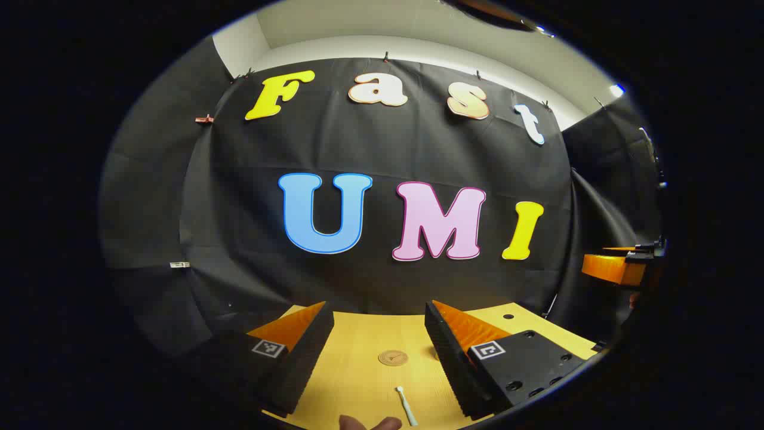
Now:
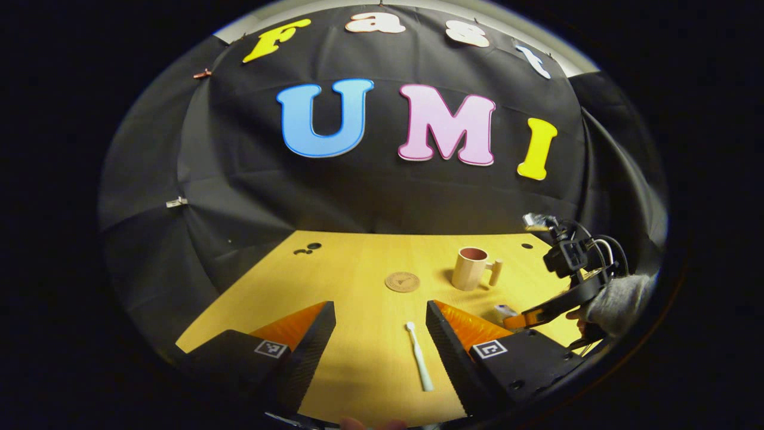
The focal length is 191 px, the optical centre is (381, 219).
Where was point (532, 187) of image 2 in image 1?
[516, 265]
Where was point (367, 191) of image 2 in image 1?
[362, 281]
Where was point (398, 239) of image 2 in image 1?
[388, 320]
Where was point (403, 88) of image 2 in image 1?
[400, 187]
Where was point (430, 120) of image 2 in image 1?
[422, 222]
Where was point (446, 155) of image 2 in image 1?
[436, 254]
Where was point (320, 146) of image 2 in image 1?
[321, 243]
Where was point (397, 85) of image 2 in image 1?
[394, 182]
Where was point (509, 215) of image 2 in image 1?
[492, 292]
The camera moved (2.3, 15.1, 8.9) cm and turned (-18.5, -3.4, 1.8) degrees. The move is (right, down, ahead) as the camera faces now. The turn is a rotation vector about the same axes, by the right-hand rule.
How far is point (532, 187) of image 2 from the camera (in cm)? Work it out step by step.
In image 1: (516, 265)
Lens distortion: too large to triangulate
Depth by eye ≈ 62.7 cm
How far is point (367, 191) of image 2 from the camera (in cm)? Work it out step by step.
In image 1: (362, 281)
Lens distortion: too large to triangulate
Depth by eye ≈ 67.4 cm
